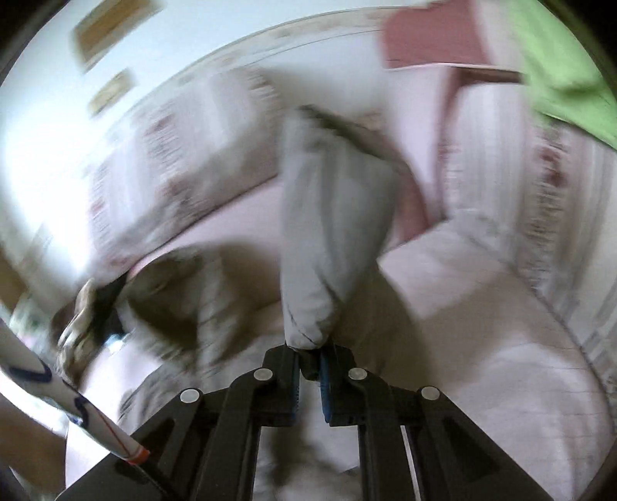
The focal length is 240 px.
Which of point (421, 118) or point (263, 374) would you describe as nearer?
point (263, 374)

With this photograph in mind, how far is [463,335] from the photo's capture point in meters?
0.28

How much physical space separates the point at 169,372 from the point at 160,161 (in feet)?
1.48

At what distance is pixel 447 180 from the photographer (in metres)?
0.42

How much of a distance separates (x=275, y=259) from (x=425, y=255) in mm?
309

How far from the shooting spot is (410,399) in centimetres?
6.4

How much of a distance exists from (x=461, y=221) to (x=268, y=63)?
1.992ft

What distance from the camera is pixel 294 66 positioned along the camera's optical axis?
45.3cm

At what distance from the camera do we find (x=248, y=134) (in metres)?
0.38

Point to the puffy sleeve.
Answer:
(328, 215)

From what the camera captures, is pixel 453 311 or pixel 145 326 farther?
pixel 145 326

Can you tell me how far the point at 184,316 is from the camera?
447mm

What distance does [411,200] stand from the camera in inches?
17.95

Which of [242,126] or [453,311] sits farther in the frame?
[242,126]

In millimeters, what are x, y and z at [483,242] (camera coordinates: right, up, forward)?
(356, 45, 374)

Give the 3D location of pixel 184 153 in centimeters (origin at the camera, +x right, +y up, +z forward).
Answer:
(-24.8, 23.0, 40.1)

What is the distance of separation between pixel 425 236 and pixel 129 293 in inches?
25.40

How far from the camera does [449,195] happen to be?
0.43m
